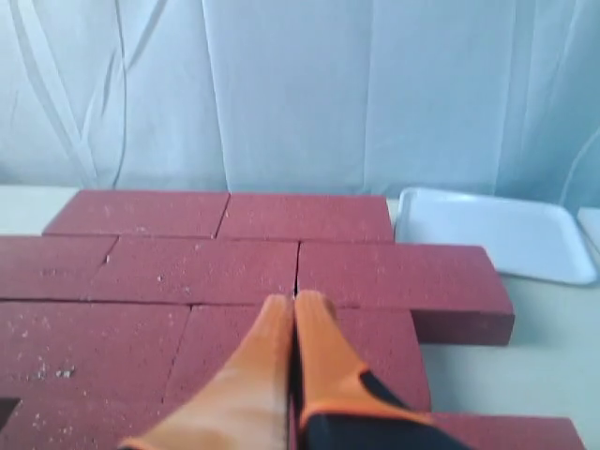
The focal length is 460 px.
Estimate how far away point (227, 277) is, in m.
0.55
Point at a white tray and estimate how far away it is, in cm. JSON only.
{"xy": [532, 239], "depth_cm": 69.5}
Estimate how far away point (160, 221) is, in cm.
65.2
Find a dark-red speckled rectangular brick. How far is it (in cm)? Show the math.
Position in the image: (453, 291)
Opposite edges: (309, 289), (508, 296)
Apparent size = sqrt((508 - 309)**2 + (296 - 289)**2) = 199 px
True size ~ 22.0 cm
Distance = focal length * true size / apparent size = 460 * 22.0 / 199 = 50.9 cm
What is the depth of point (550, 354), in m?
0.51
